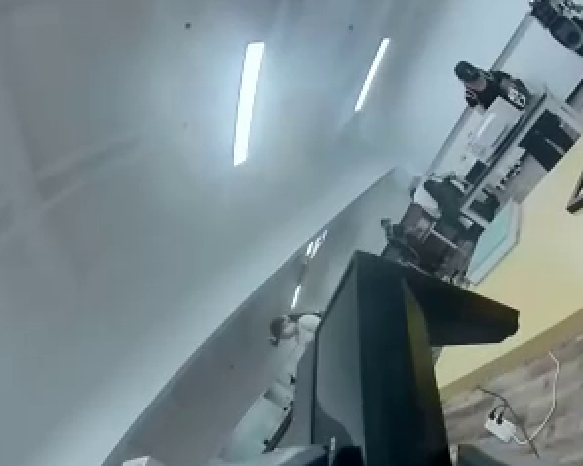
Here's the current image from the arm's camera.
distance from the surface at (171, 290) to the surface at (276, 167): 2.27 m
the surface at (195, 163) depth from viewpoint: 3.78 m
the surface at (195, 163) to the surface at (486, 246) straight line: 3.62 m
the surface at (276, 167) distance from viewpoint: 4.74 m
